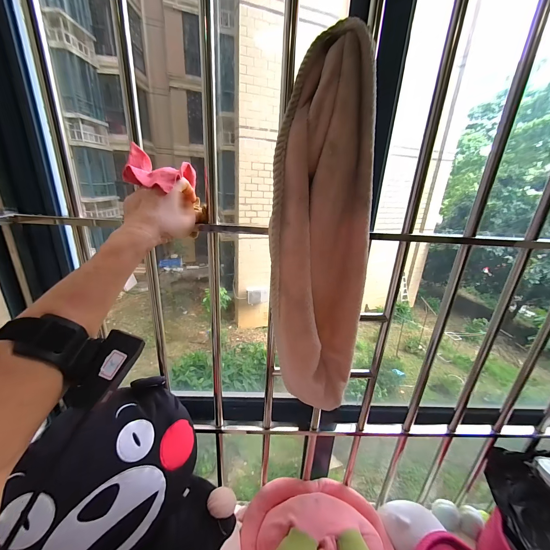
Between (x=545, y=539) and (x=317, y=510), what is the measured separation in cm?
47.3

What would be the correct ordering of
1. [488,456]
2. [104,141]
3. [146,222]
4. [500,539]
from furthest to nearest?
[488,456] > [500,539] > [104,141] > [146,222]

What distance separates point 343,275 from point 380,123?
0.834 ft

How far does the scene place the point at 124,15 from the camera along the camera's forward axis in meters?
0.335

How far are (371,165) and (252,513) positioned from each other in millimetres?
798

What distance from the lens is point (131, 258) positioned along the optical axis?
28.7 cm

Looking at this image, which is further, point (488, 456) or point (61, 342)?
point (488, 456)

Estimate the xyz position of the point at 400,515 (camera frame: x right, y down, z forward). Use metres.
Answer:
(0.312, 0.599, 0.632)

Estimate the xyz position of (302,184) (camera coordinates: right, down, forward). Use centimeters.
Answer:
(3.8, -12.4, 34.5)

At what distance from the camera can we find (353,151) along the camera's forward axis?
1.179 feet

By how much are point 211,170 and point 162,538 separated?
25.32 inches

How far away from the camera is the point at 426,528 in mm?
638

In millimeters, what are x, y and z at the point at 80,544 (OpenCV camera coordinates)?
(-272, 376, 354)

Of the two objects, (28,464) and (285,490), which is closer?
(28,464)

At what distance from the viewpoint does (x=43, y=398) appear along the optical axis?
0.202 meters

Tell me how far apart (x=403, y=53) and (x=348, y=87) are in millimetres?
130

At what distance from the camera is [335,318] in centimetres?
42.9

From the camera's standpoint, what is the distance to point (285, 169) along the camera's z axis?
0.356 m

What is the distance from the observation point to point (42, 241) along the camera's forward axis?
45.9cm

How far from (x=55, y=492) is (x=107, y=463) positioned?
0.207ft

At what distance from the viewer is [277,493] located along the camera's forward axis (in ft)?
2.102

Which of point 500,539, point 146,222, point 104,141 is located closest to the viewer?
point 146,222

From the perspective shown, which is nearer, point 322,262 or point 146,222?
point 146,222
